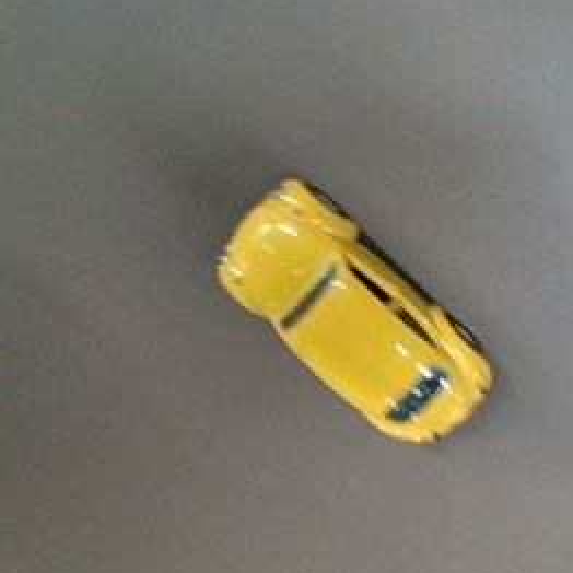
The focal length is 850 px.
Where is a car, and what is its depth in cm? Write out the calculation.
Position in the image: (298, 265)
Endpoints: (247, 214), (464, 420)
Size in pixels = √((464 - 247)² + (420 - 214)²) = 299 px
Physical size ≈ 10.2 cm
Depth = focal length × physical size / size in pixels = 850 × 10.2 / 299 = 29.0 cm
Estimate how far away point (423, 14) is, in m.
0.282
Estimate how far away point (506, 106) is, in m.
0.286
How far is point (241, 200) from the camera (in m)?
0.303
